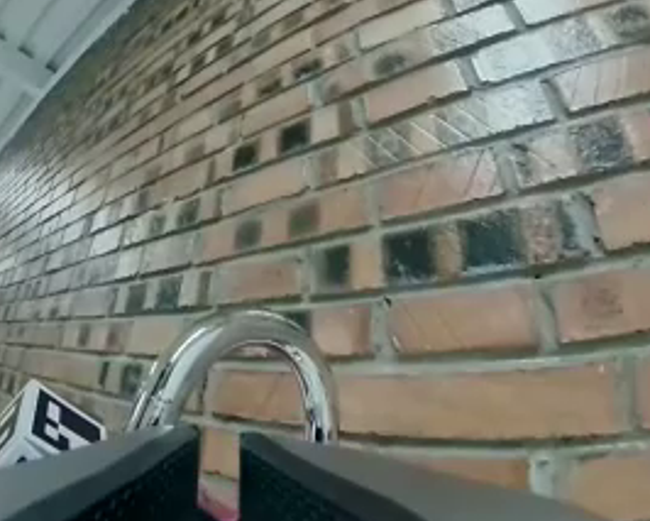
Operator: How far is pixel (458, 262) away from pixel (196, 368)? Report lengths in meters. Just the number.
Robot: 0.23
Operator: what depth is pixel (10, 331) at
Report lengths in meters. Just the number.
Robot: 0.71
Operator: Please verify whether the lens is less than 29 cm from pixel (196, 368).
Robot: yes
